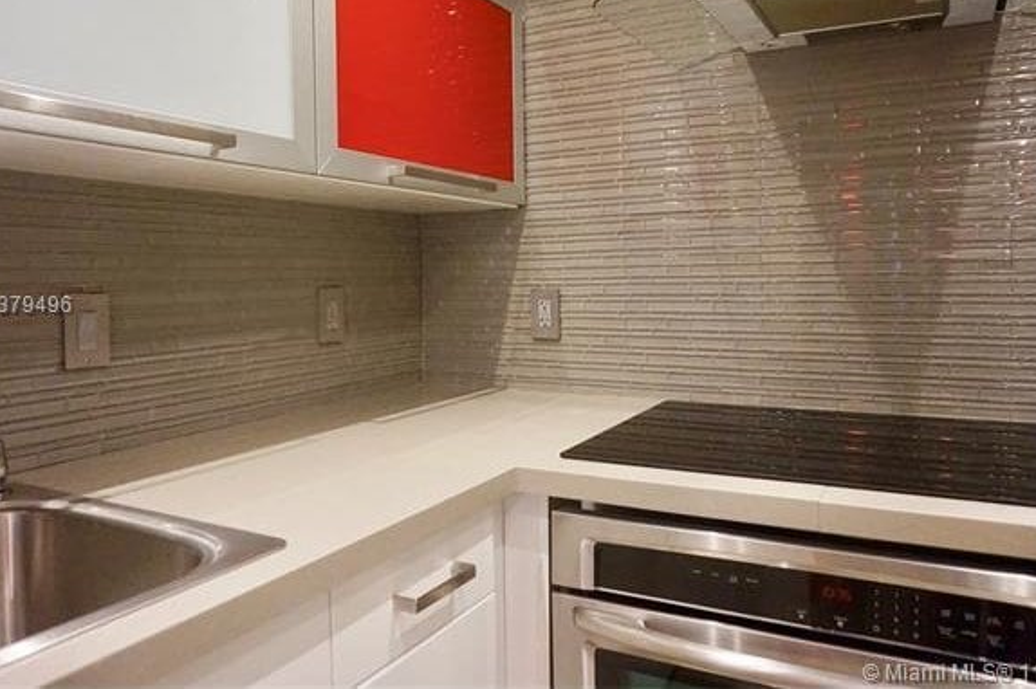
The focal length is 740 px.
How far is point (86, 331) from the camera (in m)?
1.131
